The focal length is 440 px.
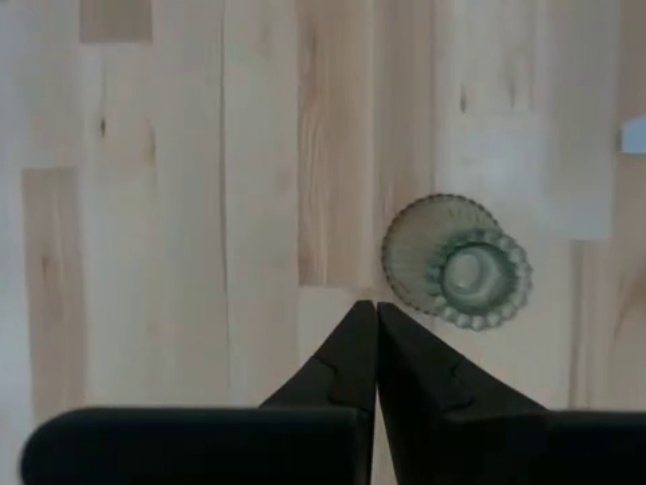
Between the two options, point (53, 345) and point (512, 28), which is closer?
point (512, 28)

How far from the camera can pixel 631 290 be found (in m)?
0.231

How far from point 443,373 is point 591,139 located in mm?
219

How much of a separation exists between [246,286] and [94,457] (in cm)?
22.8

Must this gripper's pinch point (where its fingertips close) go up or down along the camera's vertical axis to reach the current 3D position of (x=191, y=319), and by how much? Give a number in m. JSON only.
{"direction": "down", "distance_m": 0.028}

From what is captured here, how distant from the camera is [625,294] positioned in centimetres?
23.2

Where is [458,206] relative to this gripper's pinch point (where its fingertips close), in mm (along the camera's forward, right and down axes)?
(132, 62, -39)

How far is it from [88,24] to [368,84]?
17.2 cm

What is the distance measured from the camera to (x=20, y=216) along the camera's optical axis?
278 mm

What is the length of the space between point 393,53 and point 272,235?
0.123 meters

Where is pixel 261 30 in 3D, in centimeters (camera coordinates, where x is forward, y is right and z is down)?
(25.0, -3.5, -12.1)

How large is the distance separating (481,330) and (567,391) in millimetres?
59

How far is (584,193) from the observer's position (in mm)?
231

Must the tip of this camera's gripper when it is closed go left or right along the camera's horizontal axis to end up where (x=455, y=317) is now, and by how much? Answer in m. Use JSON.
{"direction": "right", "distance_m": 0.061}

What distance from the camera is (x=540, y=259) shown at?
237mm

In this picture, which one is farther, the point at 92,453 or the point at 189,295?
the point at 189,295

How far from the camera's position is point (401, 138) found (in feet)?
0.797

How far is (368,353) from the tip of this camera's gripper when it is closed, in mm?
35

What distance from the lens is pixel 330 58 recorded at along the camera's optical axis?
0.245 meters

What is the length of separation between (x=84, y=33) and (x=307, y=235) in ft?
0.595

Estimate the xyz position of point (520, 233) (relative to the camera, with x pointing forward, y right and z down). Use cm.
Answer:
(23.7, 10.9, -0.5)

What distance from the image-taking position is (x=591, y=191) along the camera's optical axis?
0.231 meters

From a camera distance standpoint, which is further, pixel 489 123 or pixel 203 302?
pixel 203 302

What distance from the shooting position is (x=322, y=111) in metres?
0.248

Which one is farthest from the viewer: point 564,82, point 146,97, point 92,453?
point 146,97

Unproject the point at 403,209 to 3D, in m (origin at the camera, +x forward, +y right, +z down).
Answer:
(0.245, 0.045, -0.018)

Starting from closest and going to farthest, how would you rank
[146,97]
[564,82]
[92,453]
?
[92,453] < [564,82] < [146,97]
